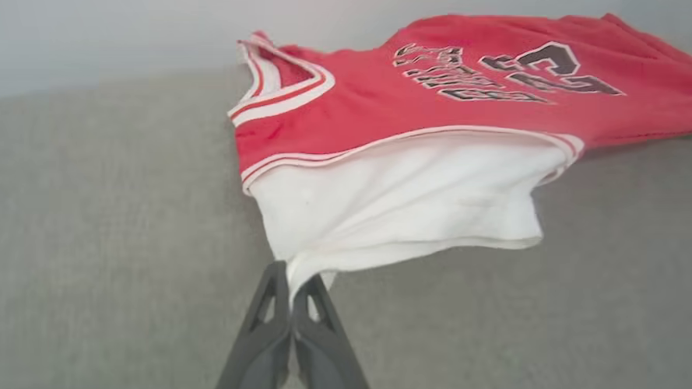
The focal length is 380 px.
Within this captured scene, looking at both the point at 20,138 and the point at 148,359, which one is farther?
the point at 20,138

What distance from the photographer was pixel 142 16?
369 mm

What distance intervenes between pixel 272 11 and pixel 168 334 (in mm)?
360

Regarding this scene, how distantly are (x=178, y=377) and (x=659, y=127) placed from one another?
0.365 m

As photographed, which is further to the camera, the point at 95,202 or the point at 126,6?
the point at 126,6

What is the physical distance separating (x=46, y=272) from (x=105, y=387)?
8.0 cm

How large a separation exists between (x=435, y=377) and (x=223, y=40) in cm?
39.6

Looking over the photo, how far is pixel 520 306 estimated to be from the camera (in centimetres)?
21.4

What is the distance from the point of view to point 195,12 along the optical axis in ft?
1.268

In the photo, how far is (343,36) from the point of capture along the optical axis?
0.475 metres

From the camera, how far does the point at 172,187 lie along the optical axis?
238 millimetres

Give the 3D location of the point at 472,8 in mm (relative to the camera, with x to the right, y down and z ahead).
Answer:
(158, -236, 511)

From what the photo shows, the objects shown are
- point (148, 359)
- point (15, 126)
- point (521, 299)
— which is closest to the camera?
point (148, 359)

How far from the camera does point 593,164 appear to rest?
11.30 inches

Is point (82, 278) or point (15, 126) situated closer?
point (82, 278)

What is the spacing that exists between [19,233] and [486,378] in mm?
278

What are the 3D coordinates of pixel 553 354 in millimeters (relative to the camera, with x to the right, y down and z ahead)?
(105, 81, 203)

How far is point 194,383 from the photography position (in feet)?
0.565

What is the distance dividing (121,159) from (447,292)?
226 millimetres

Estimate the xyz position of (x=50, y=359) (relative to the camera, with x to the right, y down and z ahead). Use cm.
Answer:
(-14.8, 8.4, 17.0)

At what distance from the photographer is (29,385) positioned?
0.532 feet

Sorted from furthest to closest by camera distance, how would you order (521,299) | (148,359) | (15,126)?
(15,126) → (521,299) → (148,359)

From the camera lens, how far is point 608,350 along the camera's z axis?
0.680ft
